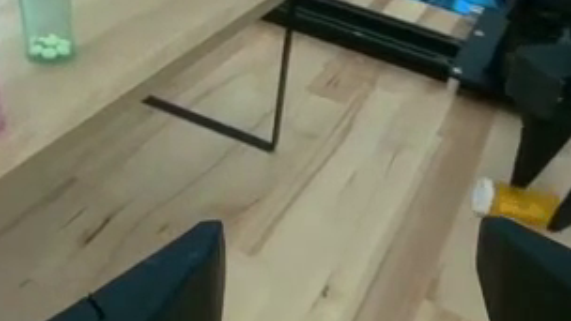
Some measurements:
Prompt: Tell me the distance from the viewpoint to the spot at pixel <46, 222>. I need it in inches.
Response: about 16.1 inches

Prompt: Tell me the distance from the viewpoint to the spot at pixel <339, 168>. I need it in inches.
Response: about 19.5 inches

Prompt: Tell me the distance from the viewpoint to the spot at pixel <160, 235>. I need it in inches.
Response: about 16.3 inches

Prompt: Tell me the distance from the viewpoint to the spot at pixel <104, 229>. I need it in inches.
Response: about 16.2 inches

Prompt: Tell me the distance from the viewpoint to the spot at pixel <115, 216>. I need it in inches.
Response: about 16.7 inches

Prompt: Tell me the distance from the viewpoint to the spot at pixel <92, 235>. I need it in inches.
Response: about 16.0 inches

